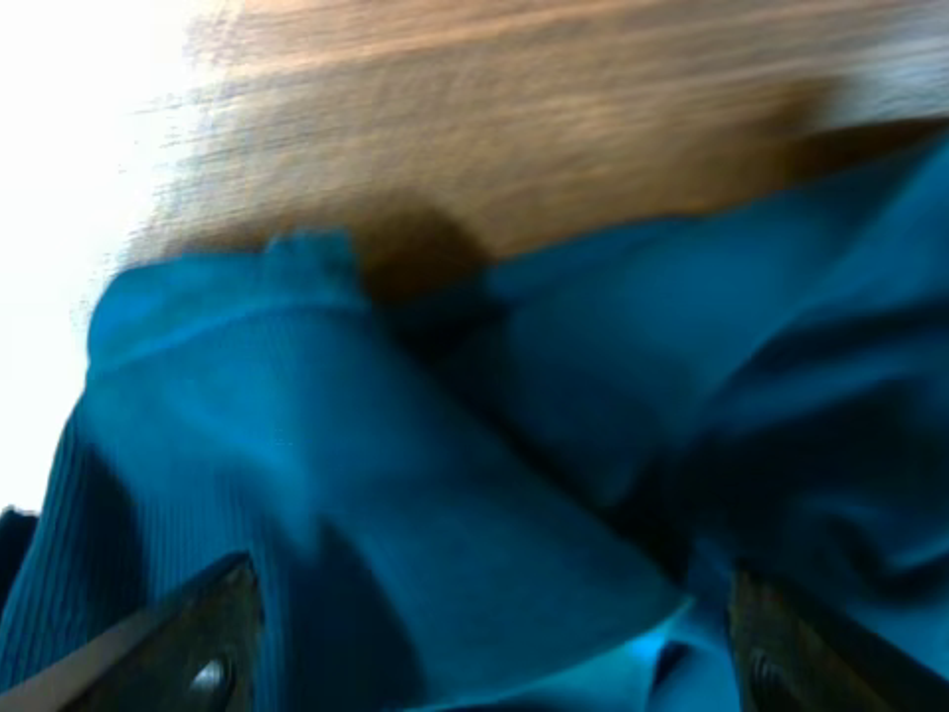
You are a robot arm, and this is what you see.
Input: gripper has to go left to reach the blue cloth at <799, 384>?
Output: no
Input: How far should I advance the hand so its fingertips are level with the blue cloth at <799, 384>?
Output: Around 6.2 centimetres to go.
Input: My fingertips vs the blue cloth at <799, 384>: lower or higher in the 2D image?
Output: In the 2D image, the fingertips appear lower than the blue cloth at <799, 384>.
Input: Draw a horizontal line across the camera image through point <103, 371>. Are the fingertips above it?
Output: No.
